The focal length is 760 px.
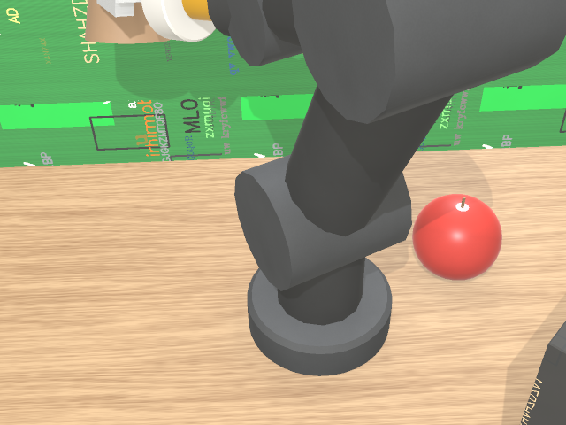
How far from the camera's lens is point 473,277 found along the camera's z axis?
0.628 m

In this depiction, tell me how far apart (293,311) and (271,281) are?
46mm

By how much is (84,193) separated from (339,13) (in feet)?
1.557

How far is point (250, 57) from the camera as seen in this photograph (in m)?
0.657

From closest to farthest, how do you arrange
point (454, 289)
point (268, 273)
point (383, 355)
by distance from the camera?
point (268, 273), point (383, 355), point (454, 289)

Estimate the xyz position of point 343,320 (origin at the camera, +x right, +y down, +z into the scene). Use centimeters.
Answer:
(4.6, 8.1, 57.3)

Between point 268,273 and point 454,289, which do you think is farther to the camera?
point 454,289

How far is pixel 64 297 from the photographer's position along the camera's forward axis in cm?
64.1

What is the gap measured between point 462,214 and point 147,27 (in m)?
0.379

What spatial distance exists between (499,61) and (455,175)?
0.428 meters

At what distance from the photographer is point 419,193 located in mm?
731

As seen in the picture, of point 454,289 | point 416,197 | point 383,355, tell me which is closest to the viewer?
point 383,355

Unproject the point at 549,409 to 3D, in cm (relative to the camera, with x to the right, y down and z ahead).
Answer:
(14.7, 10.8, 41.8)

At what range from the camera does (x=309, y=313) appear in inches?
22.17

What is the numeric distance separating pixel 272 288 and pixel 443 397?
15.3cm

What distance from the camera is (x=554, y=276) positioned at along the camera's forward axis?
64.8 centimetres

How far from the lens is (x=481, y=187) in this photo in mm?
736

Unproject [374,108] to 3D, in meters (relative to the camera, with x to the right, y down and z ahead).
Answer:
(0.039, -0.044, 0.323)

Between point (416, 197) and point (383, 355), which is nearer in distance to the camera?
point (383, 355)

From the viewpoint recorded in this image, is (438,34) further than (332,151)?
No

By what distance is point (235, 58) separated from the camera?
36.97 inches

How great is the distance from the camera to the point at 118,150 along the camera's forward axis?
102.7 centimetres

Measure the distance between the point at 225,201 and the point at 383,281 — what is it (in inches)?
7.69
